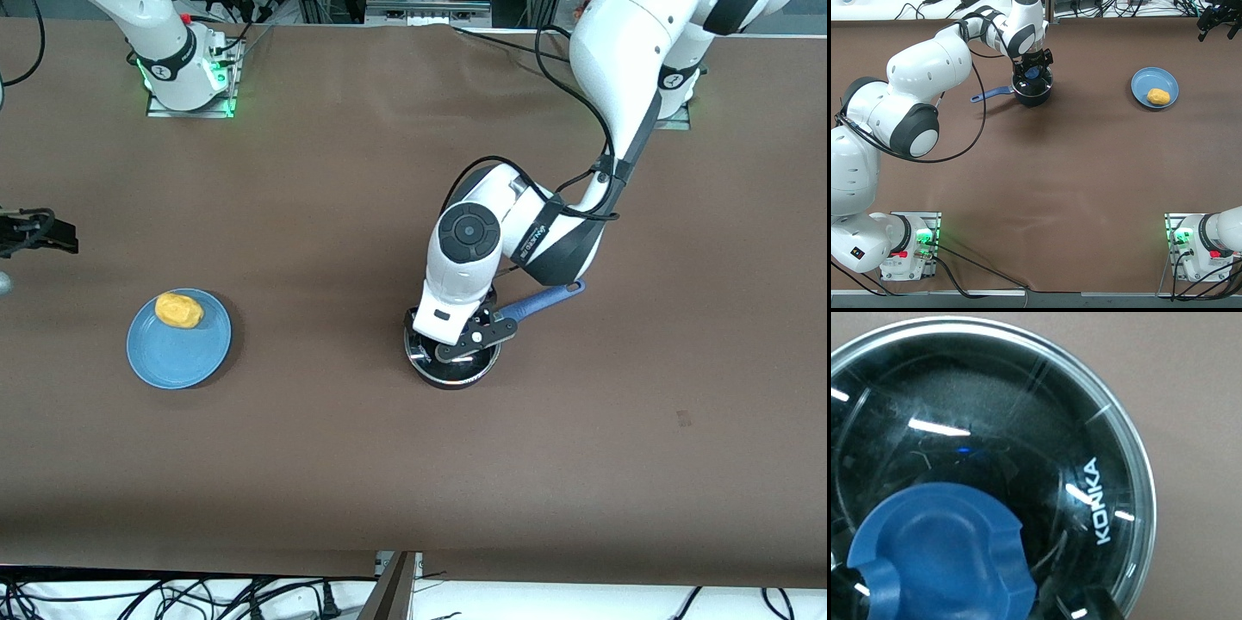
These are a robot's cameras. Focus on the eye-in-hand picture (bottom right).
Q: Find the left/right offset of the blue knob seen at (x=943, y=579) relative to the tips of the gripper. Answer in a sentence.
A: The sideways correction needed to align the end effector with the blue knob seen at (x=943, y=579) is 0.4 cm left.
